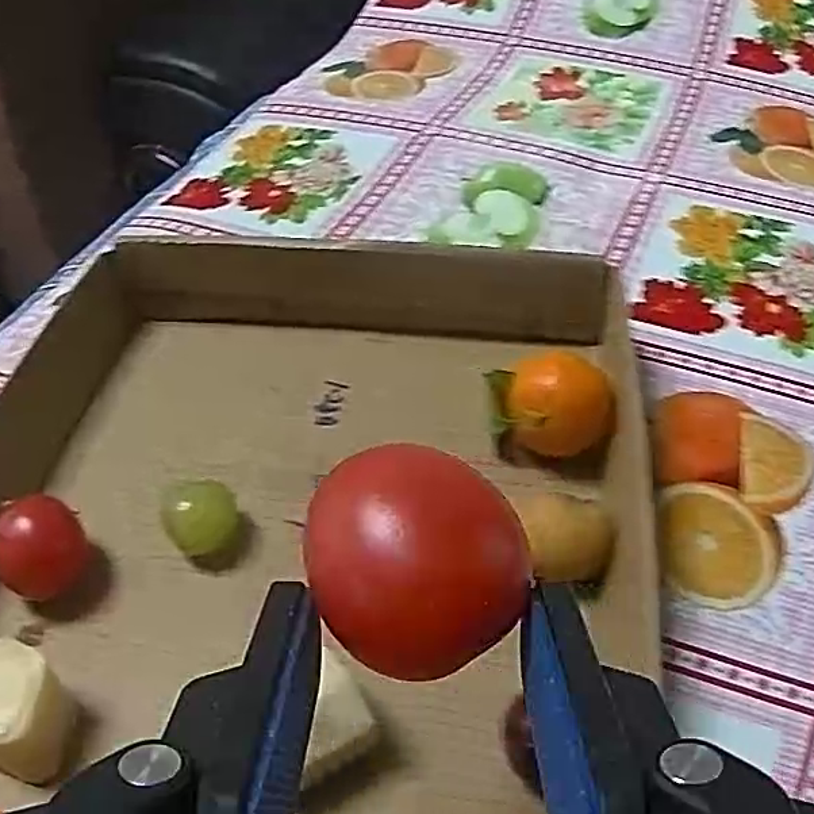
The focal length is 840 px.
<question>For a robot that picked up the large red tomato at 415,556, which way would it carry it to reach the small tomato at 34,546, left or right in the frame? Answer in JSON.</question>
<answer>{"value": "left"}</answer>
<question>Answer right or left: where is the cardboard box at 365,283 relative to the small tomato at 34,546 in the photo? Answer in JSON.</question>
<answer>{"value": "right"}</answer>
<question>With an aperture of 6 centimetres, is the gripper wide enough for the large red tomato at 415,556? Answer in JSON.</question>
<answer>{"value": true}</answer>
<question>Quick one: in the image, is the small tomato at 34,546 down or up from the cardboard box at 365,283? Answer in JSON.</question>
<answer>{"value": "down"}</answer>
